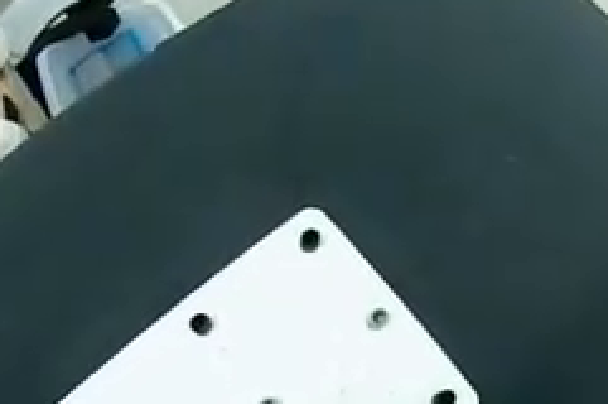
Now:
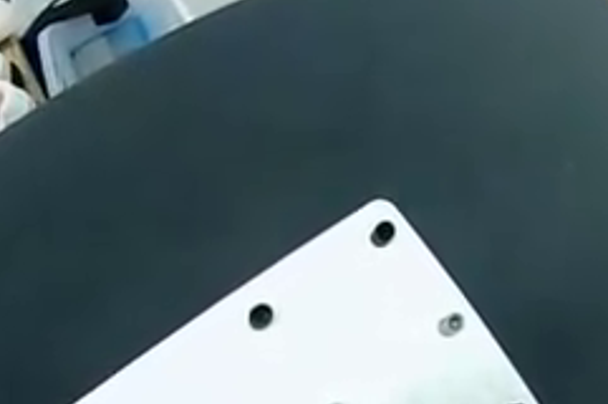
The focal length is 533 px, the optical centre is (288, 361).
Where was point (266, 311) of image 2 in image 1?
[205, 320]
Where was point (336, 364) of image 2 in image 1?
[273, 362]
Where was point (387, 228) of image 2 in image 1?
[313, 235]
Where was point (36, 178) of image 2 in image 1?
[13, 214]
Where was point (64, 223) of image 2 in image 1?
[38, 253]
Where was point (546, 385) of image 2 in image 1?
[481, 370]
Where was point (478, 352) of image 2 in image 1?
[405, 343]
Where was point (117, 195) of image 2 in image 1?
[80, 225]
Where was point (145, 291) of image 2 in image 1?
[106, 308]
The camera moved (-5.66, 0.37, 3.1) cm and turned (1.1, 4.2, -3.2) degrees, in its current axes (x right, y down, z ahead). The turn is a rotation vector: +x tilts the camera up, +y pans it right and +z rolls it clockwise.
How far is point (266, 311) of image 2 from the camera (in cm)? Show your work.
In image 1: (205, 320)
Lens distortion: small
Corrected for the turn = (205, 320) rotated by (-1.1, -4.2, 3.2) degrees = (167, 324)
Parallax in x = 167 - 266 = -99 px
Pixels from centre = 167 - 288 = -121 px
Depth = (focal length * move right - pixels from centre * move ahead) / parallax = (533 * (-5.66) - (-121) * 3.1) / (-99) = (-3016.78 - (-375.1)) / (-99) = -2641.68 / (-99) = 26.7 cm
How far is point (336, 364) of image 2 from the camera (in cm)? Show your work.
In image 1: (273, 362)
Lens distortion: small
Corrected for the turn = (273, 362) rotated by (-1.1, -4.2, 3.2) degrees = (233, 370)
Parallax in x = 233 - 336 = -103 px
Pixels from centre = 233 - 288 = -55 px
Depth = (focal length * move right - pixels from centre * move ahead) / parallax = (533 * (-5.66) - (-55) * 3.1) / (-103) = (-3016.78 - (-170.5)) / (-103) = -2846.28 / (-103) = 27.6 cm
